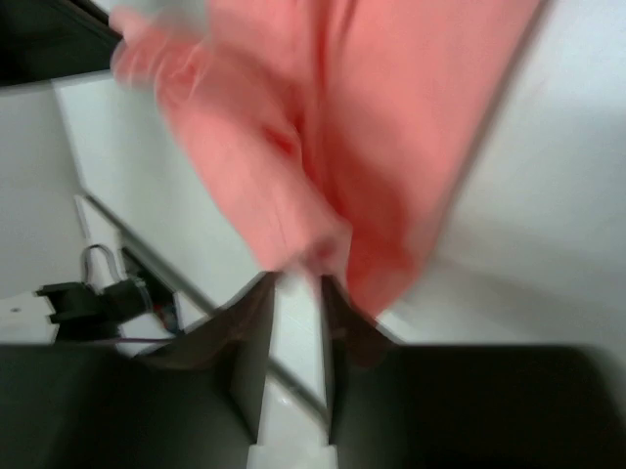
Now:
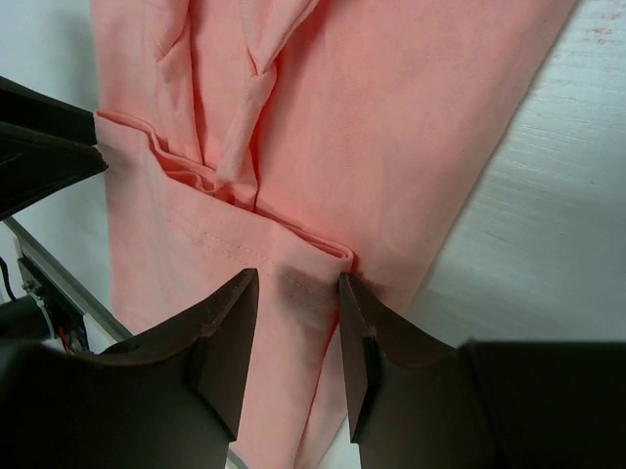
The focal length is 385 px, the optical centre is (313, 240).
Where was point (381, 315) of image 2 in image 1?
on the gripper
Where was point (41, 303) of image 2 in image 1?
[142, 283]
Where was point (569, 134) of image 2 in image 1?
[514, 152]
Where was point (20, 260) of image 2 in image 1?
[122, 249]
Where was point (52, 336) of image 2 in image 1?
[148, 310]
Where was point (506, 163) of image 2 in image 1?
[479, 171]
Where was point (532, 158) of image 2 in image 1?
[494, 167]
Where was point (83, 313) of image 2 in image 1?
[173, 291]
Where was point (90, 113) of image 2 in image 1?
hidden
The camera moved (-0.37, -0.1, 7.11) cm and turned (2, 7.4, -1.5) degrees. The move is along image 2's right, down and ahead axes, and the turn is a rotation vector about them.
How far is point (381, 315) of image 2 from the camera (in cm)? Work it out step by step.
Match in image 1: it moves with the camera, so can't triangulate
Depth by eye ≈ 9.9 cm
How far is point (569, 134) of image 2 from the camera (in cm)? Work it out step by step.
Match in image 1: (514, 152)
Lens distortion: small
Corrected for the turn = (514, 152) rotated by (-2, -7.4, 1.5) degrees = (455, 175)
Disparity in x = 455 - 569 = -114 px
Pixels from centre = 455 - 313 = 142 px
Depth = (focal length × move right - pixels from centre × move ahead) / disparity = (385 × (-0.37) - 142 × 7.11) / (-114) = (-142.45 - 1009.62) / (-114) = -1152.07 / (-114) = 10.1 cm
